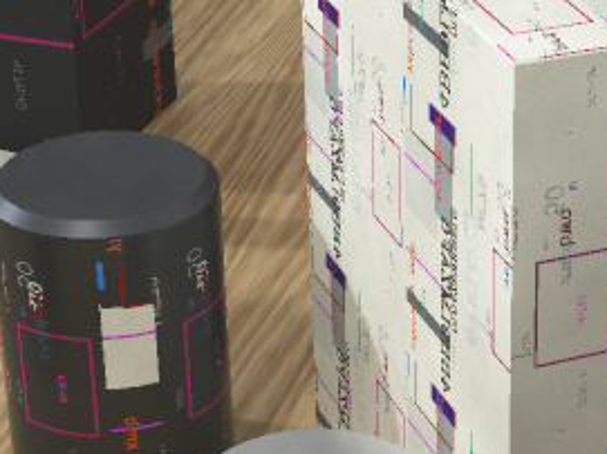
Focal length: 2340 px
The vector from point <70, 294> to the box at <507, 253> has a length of 0.18 m.
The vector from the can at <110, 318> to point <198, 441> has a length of 0.06 m.
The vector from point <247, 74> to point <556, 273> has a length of 0.51 m.
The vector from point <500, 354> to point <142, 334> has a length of 0.16 m.
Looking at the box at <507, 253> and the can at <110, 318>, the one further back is the can.
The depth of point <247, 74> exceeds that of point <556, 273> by 0.50 m.
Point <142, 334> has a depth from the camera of 0.74 m.
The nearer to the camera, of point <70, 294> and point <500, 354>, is point <500, 354>.
